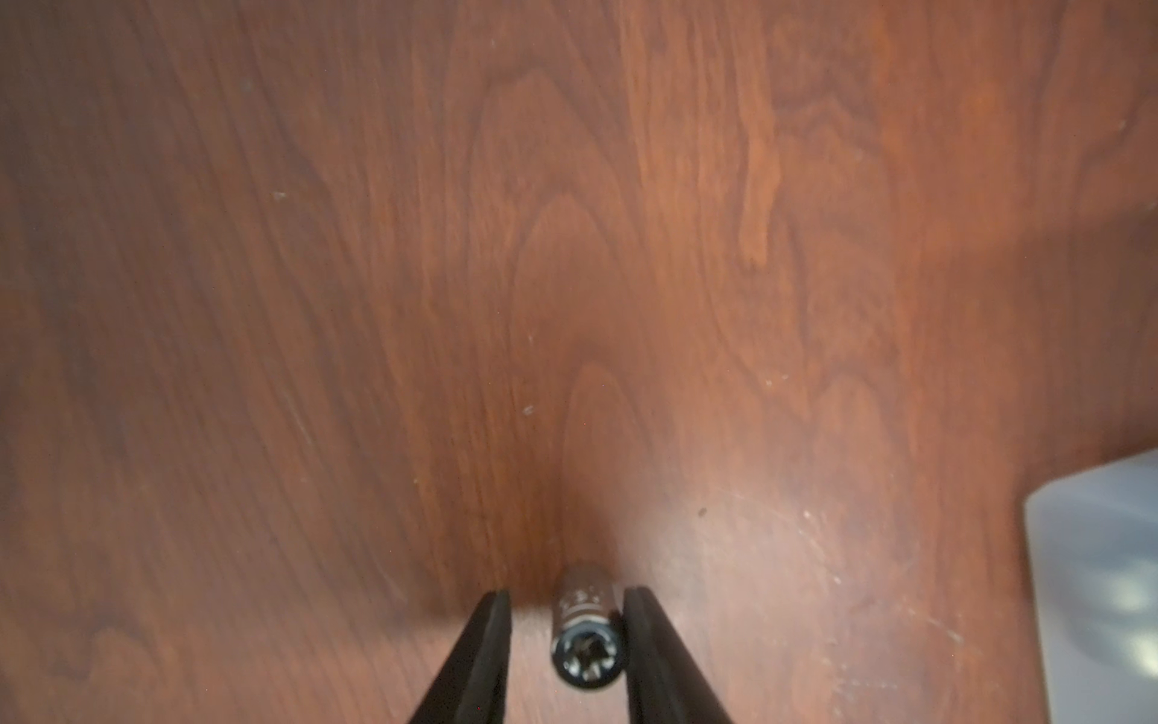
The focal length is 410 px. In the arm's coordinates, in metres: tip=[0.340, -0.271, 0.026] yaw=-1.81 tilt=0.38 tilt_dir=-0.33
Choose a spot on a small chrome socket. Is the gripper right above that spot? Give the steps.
Small chrome socket: at (590, 645)
Where the gripper would land: (571, 601)
Error right in the picture ≈ 0.004 m
Error up in the picture ≈ -0.002 m
Picture right, in the arm's axes = (cos(yaw), sin(yaw)) = (cos(-1.81), sin(-1.81)) = (-0.237, -0.972)
Picture up, in the arm's axes = (-sin(yaw), cos(yaw)) = (0.972, -0.237)
Move = error right × picture right + error up × picture up = 0.004 × (-0.237, -0.972) + (-0.002) × (0.972, -0.237) = (-0.003, -0.003) m
Target = tip + move = (0.340, -0.271) + (-0.003, -0.003) = (0.337, -0.274) m
Distance to move = √((-0.003)² + (-0.003)²) = 0.004 m
Lined up (within 0.02 m)? 0.004 < 0.02, so yes
